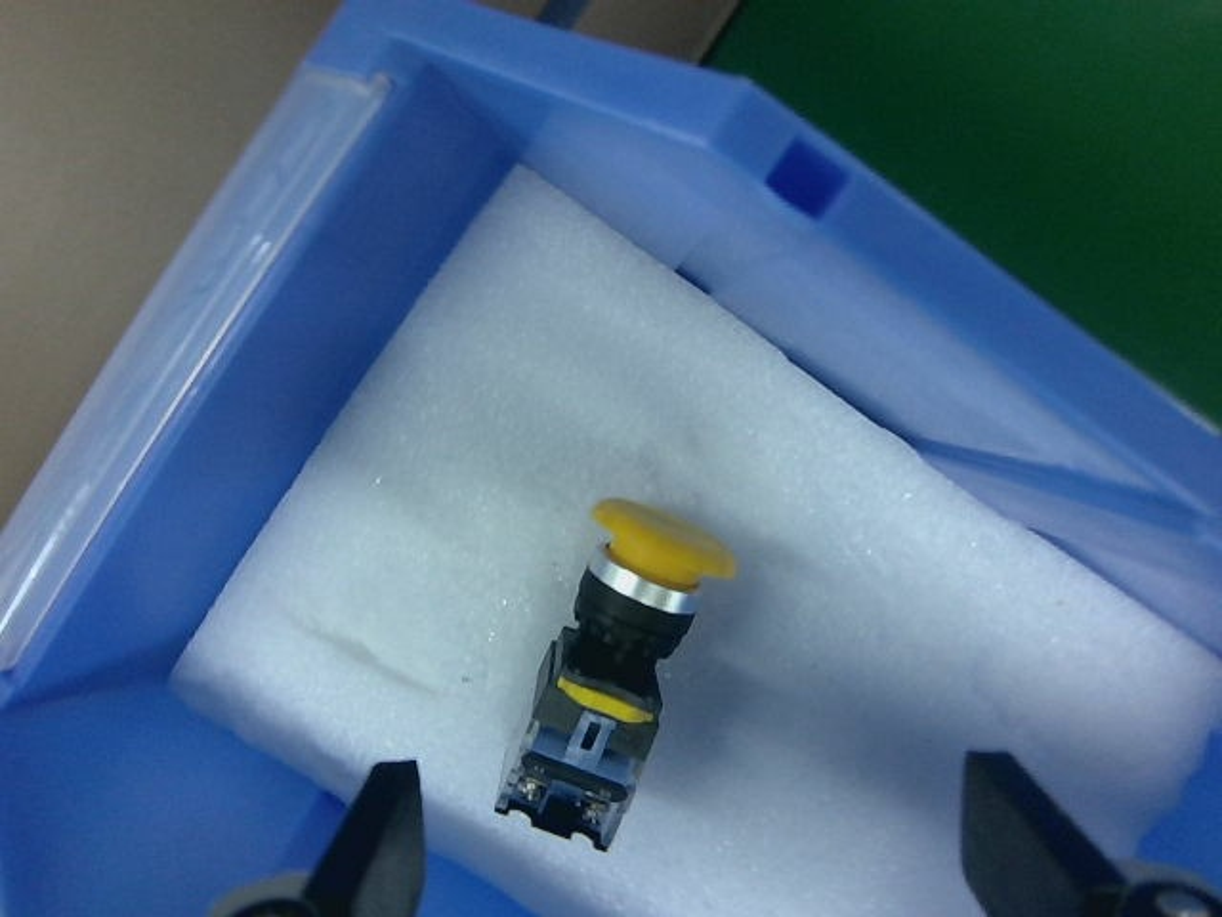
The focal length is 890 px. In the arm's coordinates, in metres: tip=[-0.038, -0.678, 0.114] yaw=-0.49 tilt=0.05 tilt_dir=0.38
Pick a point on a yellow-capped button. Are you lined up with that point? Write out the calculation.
Yellow-capped button: at (659, 545)
Where the gripper would land: (662, 683)
Error right in the image ≈ 0.000 m
Error up in the image ≈ 0.033 m
Image right, in the arm's axes = (cos(yaw), sin(yaw)) = (cos(-0.49), sin(-0.49)) = (0.882, -0.471)
Image up, in the arm's axes = (-sin(yaw), cos(yaw)) = (0.471, 0.882)
Move = error right × image right + error up × image up = 0.000 × (0.882, -0.471) + 0.033 × (0.471, 0.882) = (0.016, 0.029) m
New position = tip + move = (-0.038, -0.678) + (0.016, 0.029) = (-0.022, -0.649) m
Length of the move = √(0.016² + 0.029²) = 0.033 m
Lined up (within 0.02 m)? 0.033 ≥ 0.02, so no
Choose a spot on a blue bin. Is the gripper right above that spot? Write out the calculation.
Blue bin: at (138, 810)
Where the gripper would land: (662, 683)
Error right in the image ≈ -0.121 m
Error up in the image ≈ -0.024 m
Image right, in the arm's axes = (cos(yaw), sin(yaw)) = (cos(-0.49), sin(-0.49)) = (0.882, -0.471)
Image up, in the arm's axes = (-sin(yaw), cos(yaw)) = (0.471, 0.882)
Move = error right × image right + error up × image up = -0.121 × (0.882, -0.471) + (-0.024) × (0.471, 0.882) = (-0.118, 0.036) m
New position = tip + move = (-0.038, -0.678) + (-0.118, 0.036) = (-0.156, -0.642) m
Length of the move = √((-0.118)² + 0.036²) = 0.123 m
Lined up (within 0.02 m)? 0.123 ≥ 0.02, so no
